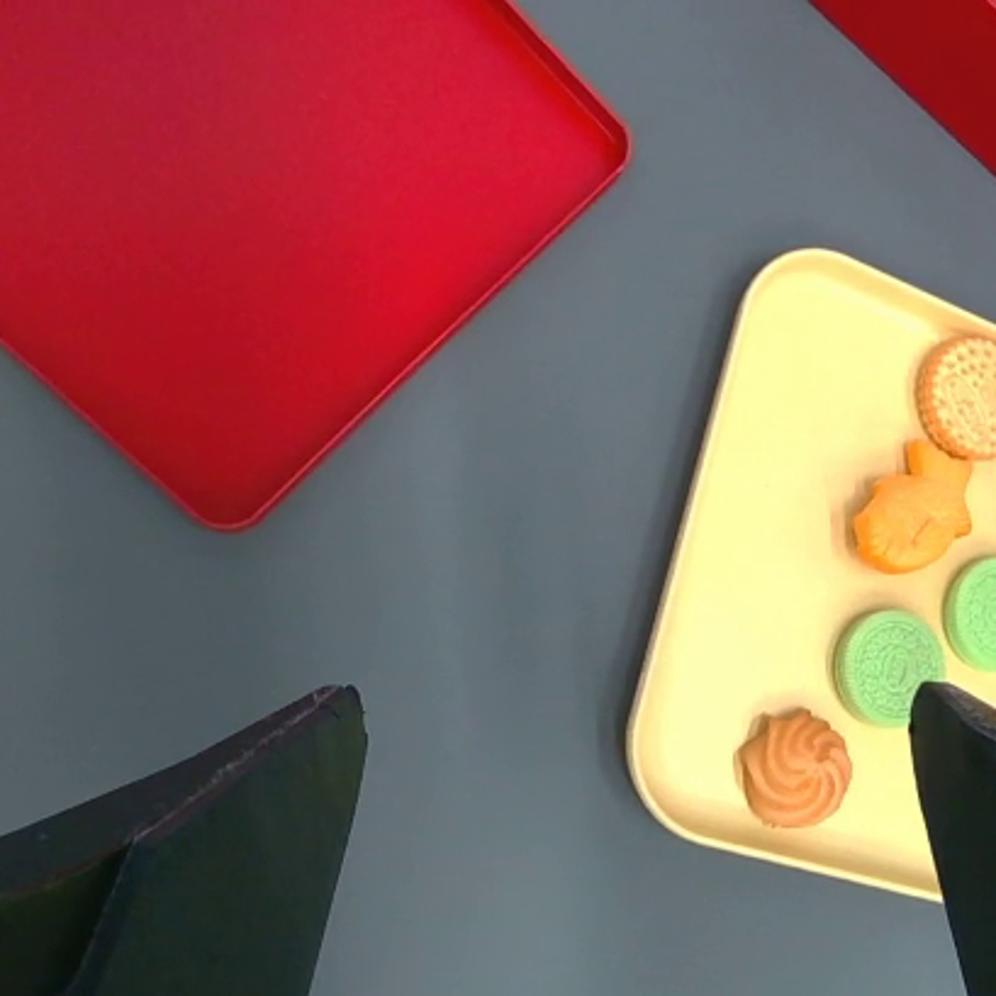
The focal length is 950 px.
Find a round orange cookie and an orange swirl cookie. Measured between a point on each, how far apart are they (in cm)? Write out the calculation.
Round orange cookie: pixel (975, 403), depth ≈ 36.8 cm
Orange swirl cookie: pixel (797, 768), depth ≈ 33.3 cm
Offset across the image ≈ 15.4 cm
Depth offset = 36.8 - 33.3 = 3.5 cm
Total distance = √(offset across the image² + depth offset²) = √(15.4² + 3.5²) = 15.8 cm
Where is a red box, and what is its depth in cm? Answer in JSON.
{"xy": [992, 66], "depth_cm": 35.0}
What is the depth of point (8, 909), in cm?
6.7
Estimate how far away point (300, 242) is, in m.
0.308
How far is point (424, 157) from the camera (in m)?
0.322
